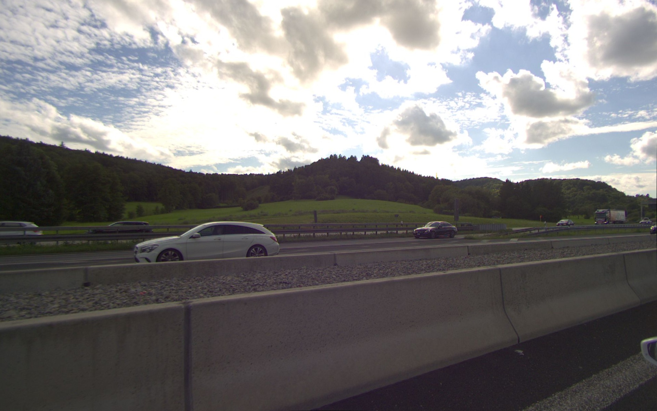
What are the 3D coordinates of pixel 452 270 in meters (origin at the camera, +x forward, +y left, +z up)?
(4.90, -1.76, -0.87)

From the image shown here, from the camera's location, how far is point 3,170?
60.3 meters

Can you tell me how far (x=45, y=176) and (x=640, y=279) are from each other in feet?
290

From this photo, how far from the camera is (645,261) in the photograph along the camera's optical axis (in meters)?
6.44

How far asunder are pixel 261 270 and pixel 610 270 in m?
5.74

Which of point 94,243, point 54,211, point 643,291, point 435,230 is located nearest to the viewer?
point 643,291

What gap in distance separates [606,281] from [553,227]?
3365 centimetres

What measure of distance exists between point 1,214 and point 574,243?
3149 inches

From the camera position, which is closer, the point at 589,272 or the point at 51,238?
the point at 589,272

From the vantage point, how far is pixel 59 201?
6843 cm

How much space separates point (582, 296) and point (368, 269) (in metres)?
3.16

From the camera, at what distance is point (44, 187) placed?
65213mm

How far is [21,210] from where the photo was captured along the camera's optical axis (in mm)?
60582

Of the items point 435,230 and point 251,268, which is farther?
point 435,230

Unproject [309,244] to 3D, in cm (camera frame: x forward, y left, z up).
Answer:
(1256, 81, -130)

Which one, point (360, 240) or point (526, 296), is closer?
point (526, 296)

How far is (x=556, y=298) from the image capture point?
4631 mm

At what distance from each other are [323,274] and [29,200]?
8255cm

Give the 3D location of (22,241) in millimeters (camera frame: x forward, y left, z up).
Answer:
(16699, 15273, -1615)

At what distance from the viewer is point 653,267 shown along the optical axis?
661 centimetres

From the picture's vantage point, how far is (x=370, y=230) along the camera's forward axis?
31.8m

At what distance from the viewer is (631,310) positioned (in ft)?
17.1

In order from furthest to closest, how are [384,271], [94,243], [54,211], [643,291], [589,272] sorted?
[54,211] > [94,243] > [643,291] > [589,272] > [384,271]
